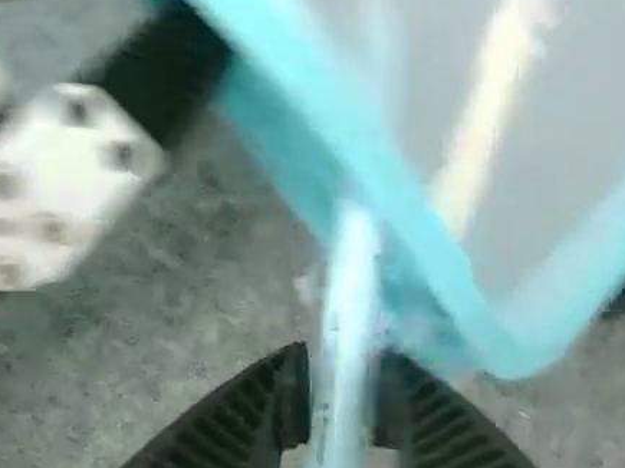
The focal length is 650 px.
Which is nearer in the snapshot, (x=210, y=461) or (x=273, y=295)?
(x=210, y=461)

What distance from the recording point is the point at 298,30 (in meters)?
0.145

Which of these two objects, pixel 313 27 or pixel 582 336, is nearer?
pixel 313 27

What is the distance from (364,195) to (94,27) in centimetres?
14.3

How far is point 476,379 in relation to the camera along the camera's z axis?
0.257 m

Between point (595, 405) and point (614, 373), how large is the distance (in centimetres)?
1.5

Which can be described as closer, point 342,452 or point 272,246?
point 342,452

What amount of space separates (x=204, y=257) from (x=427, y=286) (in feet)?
0.397

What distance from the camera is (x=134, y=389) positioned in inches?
10.34

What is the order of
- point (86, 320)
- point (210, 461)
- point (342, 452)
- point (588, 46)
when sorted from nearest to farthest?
point (210, 461) < point (342, 452) < point (588, 46) < point (86, 320)

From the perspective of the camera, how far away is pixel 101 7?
0.784ft

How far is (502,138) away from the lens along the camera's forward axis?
23.3cm

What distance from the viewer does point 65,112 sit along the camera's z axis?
120 mm

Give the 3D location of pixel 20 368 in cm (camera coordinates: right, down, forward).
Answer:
(-11.3, 5.3, 26.3)

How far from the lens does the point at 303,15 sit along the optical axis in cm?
14.8

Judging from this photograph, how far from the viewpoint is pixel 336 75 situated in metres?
0.148

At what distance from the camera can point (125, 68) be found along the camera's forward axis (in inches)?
5.24

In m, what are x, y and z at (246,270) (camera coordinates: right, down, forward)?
(-0.025, 0.014, 0.253)

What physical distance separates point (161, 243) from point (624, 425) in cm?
20.3

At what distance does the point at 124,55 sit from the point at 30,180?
0.122 feet

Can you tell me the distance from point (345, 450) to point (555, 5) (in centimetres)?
18.2

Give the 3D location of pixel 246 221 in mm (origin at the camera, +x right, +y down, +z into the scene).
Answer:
(-25, -5, 250)

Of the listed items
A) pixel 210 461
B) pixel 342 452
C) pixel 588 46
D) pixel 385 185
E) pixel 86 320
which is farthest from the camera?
pixel 86 320
